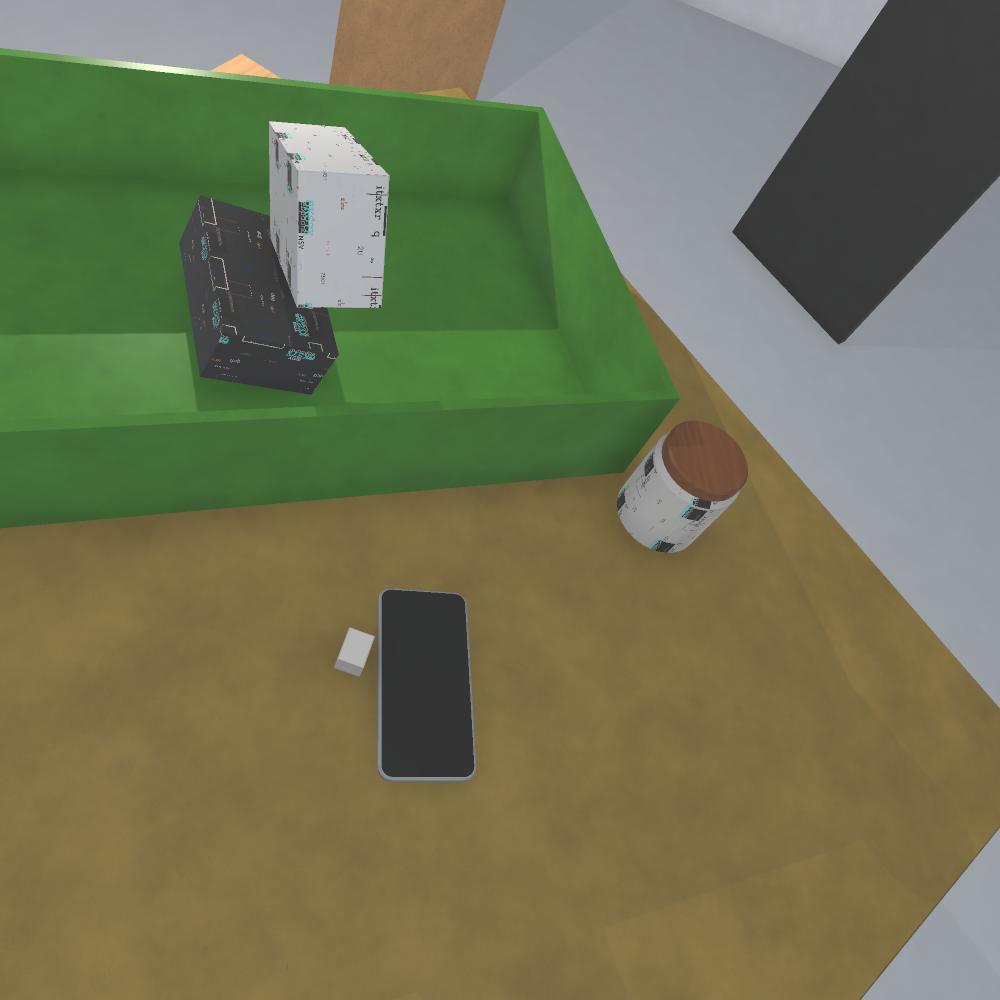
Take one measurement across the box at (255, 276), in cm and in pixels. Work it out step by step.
True span ≈ 16.8 cm
Opposite edges: (245, 209), (272, 388)
Apparent span = √((272 - 245)² + (388 - 209)²) = 181 px
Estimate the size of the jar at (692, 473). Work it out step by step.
True span ≈ 12.7 cm
Opposite edges: (631, 535), (730, 436)
Apparent span = √((730 - 631)² + (535 - 436)²) = 140 px
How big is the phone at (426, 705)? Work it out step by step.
True span ≈ 15.1 cm
Opposite edges: (426, 591), (426, 781)
Apparent span = 781 - 591 = 190 px
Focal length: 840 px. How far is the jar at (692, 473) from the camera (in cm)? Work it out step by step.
Distance from the camera = focal length · true span / apparent span = 840 · 12.7 / 140 = 76.2 cm
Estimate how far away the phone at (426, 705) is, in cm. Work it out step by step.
Distance from the camera = focal length · true span / apparent span = 840 · 15.1 / 190 = 66.8 cm
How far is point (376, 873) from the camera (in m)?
0.577
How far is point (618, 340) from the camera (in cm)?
80.8
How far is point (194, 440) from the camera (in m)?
0.597
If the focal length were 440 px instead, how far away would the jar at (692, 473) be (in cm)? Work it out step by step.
Distance from the camera = focal length · true span / apparent span = 440 · 12.7 / 140 = 39.9 cm
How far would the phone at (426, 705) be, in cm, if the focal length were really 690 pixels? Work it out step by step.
Distance from the camera = focal length · true span / apparent span = 690 · 15.1 / 190 = 54.8 cm
